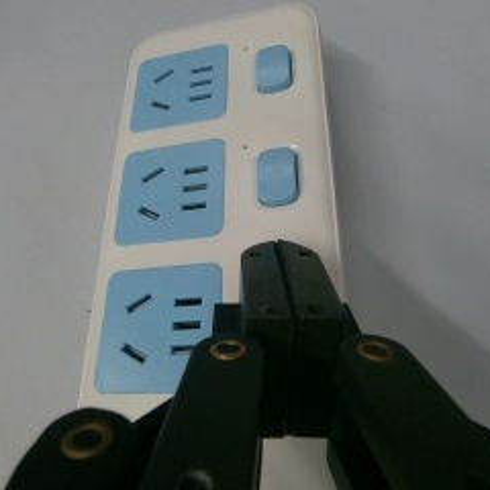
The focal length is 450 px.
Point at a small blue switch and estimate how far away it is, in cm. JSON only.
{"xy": [276, 160], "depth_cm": 12.9}
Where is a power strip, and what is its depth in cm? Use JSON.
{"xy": [223, 174], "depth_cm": 13.3}
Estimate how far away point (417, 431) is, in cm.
5.4
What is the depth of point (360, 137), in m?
0.16
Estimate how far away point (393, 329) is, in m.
0.13
